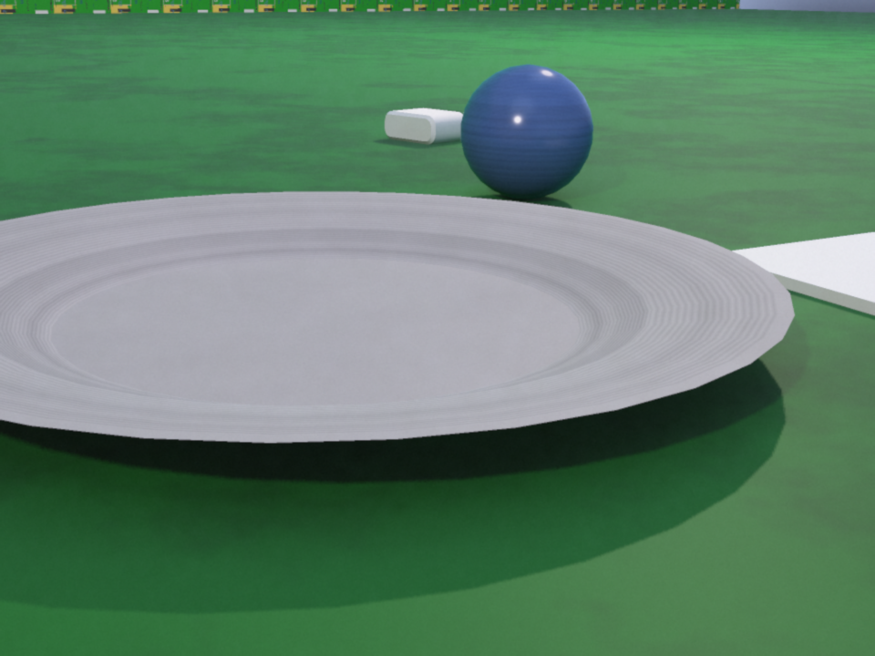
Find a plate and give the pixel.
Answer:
(361,315)

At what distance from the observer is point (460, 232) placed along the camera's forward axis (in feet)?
1.107

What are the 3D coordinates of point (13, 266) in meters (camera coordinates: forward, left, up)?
(0.287, 0.106, 0.015)

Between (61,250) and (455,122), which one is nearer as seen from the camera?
(61,250)

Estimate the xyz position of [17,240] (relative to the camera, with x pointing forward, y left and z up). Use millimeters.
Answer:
(305, 111, 23)

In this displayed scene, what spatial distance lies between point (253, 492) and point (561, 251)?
151mm

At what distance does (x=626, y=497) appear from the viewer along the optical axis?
0.615 ft

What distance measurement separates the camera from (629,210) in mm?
430

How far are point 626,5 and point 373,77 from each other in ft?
12.303

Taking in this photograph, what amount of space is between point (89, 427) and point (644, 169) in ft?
1.294

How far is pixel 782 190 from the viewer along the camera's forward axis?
0.478 metres

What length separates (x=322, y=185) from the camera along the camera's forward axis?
474 millimetres

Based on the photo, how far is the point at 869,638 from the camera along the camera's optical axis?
14.8 cm

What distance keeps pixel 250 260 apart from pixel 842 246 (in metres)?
0.182

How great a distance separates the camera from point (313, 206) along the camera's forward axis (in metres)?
0.357

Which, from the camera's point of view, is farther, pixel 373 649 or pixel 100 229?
pixel 100 229

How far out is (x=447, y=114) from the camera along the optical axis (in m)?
0.604

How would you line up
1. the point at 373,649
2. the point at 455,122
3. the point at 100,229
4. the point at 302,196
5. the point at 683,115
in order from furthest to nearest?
the point at 683,115, the point at 455,122, the point at 302,196, the point at 100,229, the point at 373,649
